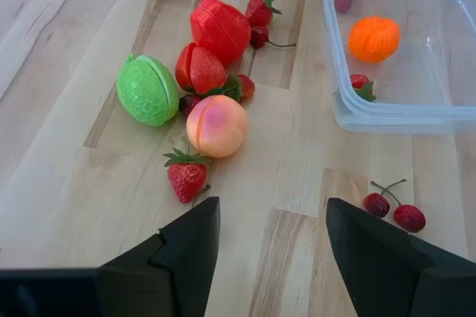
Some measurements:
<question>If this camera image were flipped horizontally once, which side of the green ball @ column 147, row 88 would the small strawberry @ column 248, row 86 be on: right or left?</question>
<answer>left</answer>
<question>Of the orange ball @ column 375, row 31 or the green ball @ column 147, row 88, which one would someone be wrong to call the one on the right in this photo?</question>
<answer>the green ball</answer>
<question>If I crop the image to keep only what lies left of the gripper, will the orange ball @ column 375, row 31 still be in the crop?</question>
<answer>no</answer>
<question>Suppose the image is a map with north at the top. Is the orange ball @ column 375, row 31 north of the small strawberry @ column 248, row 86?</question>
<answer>yes</answer>
